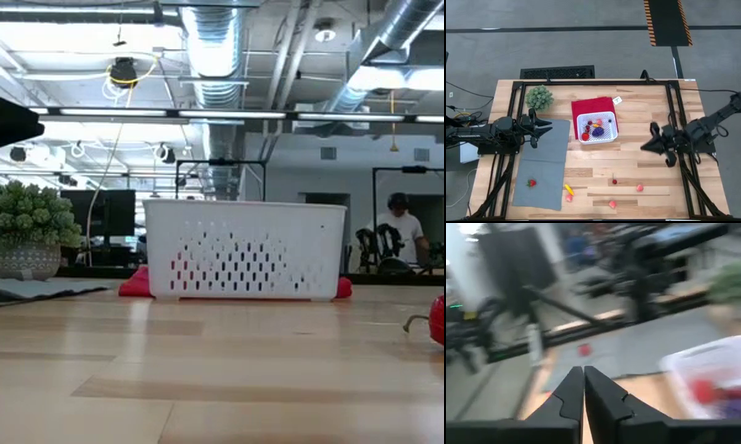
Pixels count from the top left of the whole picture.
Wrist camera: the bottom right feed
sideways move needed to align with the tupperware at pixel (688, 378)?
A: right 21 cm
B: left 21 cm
A: right 21 cm

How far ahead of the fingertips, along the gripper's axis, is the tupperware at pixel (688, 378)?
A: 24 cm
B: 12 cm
A: 24 cm

